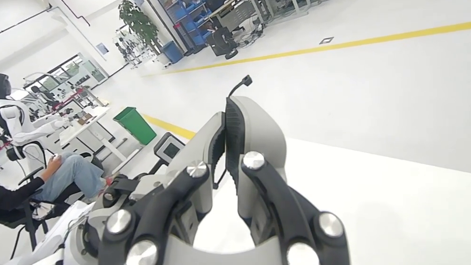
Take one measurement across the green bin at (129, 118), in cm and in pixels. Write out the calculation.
Real size ≈ 49.1 cm
Opposite edges: (122, 111), (151, 140)
Size in pixels = sqrt((151 - 122)^2 + (140 - 111)^2) = 41 px
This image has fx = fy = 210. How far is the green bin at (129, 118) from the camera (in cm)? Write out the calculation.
Distance from the camera = focal length * real size / size in pixels = 210 * 49.1 / 41 = 251.5 cm
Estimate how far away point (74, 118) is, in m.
2.42
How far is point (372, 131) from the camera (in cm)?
119.6
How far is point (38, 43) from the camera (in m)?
5.74
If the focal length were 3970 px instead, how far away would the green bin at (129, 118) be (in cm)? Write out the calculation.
Distance from the camera = focal length * real size / size in pixels = 3970 * 49.1 / 41 = 4754.3 cm
